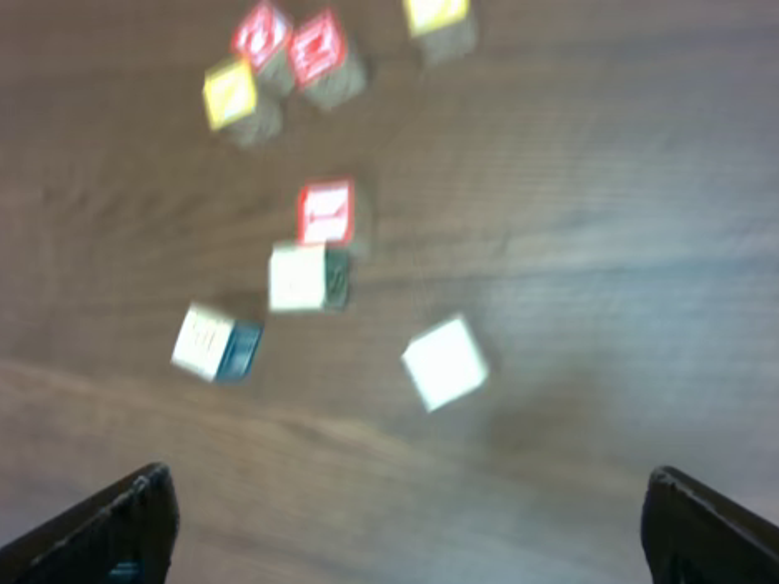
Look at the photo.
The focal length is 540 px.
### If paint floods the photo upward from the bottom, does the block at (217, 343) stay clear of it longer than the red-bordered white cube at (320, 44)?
No.

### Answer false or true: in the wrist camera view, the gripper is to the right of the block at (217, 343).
True.

